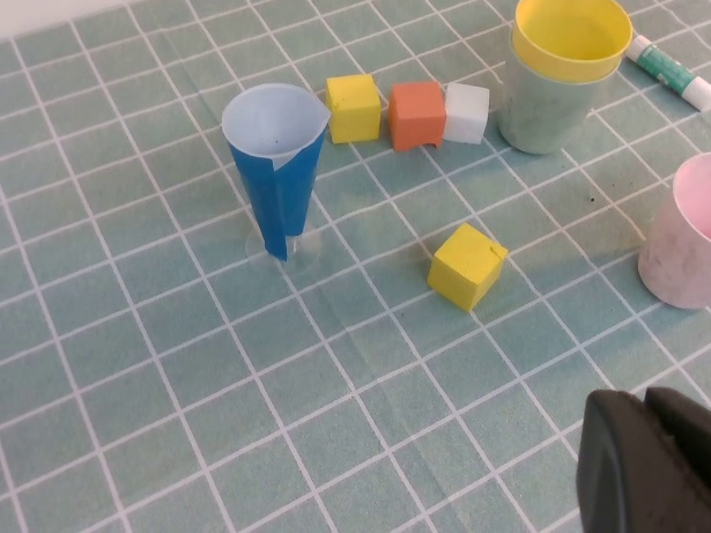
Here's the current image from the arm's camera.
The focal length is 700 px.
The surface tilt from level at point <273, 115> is 67 degrees.
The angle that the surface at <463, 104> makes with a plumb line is 88 degrees.
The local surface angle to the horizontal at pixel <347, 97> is 2 degrees.
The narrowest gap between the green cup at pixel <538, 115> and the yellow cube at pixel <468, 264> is 10.4 cm.
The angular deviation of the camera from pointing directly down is 32 degrees.
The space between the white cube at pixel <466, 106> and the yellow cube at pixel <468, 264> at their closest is 10.2 cm.
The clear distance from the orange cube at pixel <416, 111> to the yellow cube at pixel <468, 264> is 9.5 cm.
